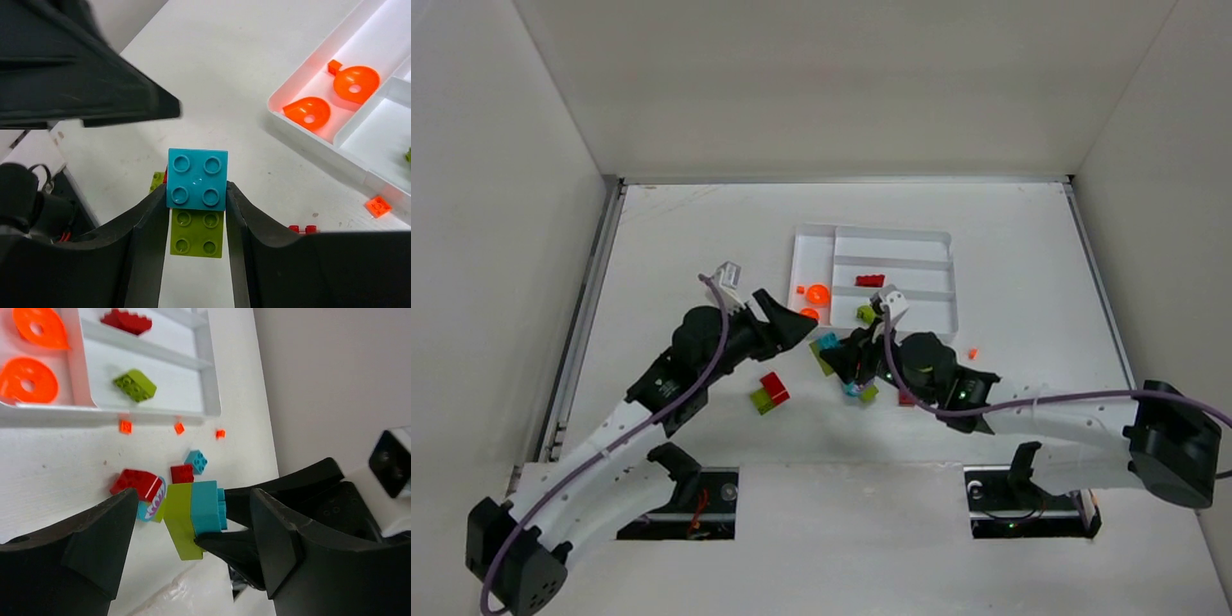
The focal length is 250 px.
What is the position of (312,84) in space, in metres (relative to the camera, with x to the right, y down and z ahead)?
(0.138, -0.093, 0.331)

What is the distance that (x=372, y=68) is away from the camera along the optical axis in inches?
12.06

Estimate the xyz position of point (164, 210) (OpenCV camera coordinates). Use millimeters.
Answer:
(-20, 26, 124)

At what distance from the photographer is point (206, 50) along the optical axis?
17.78 inches

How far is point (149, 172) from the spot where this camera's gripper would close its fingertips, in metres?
0.254

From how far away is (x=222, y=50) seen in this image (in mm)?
435

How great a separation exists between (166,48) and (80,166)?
0.284 meters

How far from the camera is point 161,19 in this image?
563mm

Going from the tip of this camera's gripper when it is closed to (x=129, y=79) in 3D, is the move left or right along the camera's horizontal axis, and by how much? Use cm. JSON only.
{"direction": "left", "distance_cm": 2.7}

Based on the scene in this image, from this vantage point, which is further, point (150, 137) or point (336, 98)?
point (150, 137)

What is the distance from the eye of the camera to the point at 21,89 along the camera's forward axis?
0.338 ft

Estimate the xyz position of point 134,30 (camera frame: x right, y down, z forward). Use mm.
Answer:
(-185, -319, 644)

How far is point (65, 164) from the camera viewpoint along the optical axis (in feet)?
1.597

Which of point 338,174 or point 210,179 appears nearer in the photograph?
point 210,179

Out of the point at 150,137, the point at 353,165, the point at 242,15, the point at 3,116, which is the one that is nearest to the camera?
the point at 3,116

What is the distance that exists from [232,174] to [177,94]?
0.622 feet

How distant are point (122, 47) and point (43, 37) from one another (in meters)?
0.604

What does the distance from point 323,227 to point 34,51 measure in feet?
0.899

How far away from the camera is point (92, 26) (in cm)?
11.4

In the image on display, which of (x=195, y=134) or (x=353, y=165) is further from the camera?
(x=195, y=134)

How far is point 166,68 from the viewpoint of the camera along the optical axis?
1.576 feet

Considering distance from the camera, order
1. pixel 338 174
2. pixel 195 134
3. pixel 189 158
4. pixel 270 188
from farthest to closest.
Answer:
1. pixel 195 134
2. pixel 270 188
3. pixel 338 174
4. pixel 189 158

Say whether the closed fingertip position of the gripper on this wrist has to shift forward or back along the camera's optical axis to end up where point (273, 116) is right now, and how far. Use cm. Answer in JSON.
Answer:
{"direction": "forward", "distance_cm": 14.9}

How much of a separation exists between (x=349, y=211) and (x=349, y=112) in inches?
4.63

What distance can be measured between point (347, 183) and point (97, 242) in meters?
0.269

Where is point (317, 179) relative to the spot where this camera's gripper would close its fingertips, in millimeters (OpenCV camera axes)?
(129, 7, 133)

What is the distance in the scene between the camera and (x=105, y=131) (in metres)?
0.477
